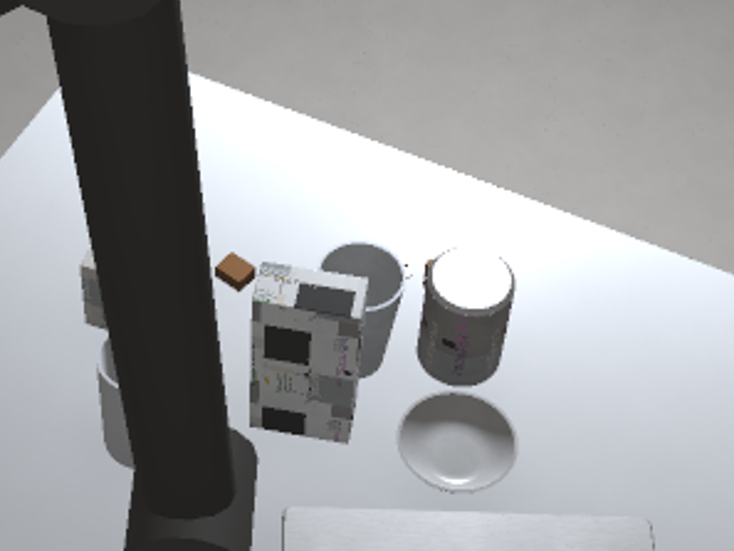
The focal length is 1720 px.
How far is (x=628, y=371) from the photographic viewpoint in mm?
1538

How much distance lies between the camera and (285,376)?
1408 mm

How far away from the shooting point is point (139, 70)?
0.851m

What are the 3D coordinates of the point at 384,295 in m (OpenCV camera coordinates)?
(0.015, 0.017, 1.493)

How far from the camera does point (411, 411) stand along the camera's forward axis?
1.468m

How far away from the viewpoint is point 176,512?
3.852 feet

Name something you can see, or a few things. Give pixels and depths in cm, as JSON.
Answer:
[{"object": "box", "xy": [305, 352], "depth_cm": 137.7}, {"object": "can", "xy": [465, 317], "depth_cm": 143.3}]

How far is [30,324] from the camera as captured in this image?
1526mm

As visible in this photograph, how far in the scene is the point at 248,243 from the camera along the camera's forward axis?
1.602 m

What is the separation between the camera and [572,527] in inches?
55.92

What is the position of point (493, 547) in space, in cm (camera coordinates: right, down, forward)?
(10.1, 21.9, 140.4)

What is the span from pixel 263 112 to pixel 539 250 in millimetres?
312
